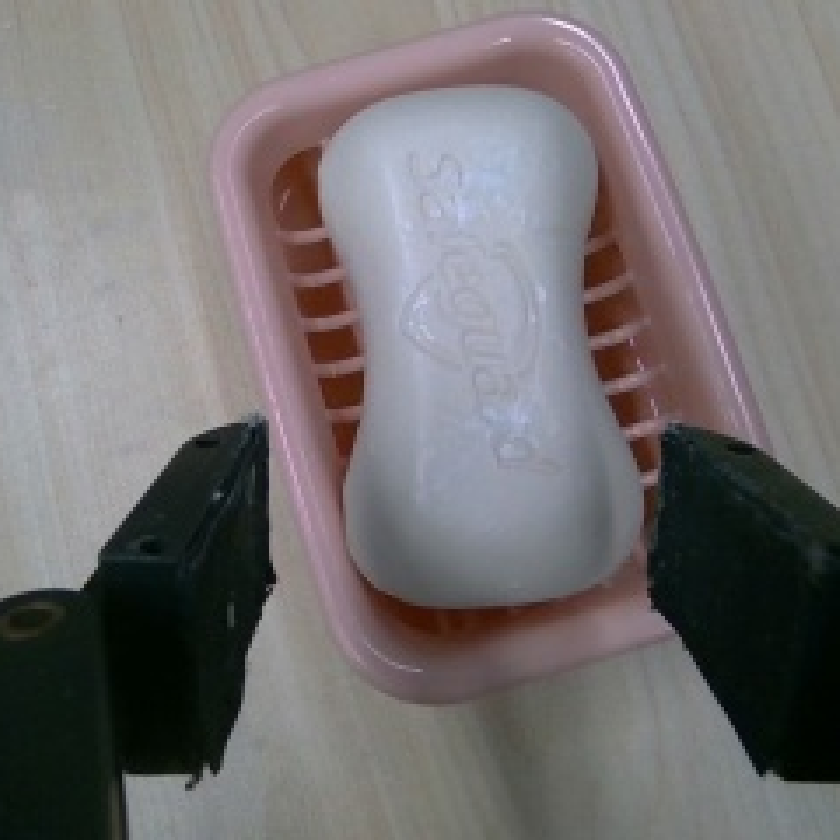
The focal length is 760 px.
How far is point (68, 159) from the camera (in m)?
0.181
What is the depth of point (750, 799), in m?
0.156
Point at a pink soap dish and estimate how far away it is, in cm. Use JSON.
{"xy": [435, 656], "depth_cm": 13.2}
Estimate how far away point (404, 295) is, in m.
0.125
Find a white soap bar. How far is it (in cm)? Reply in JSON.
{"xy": [495, 481], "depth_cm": 11.9}
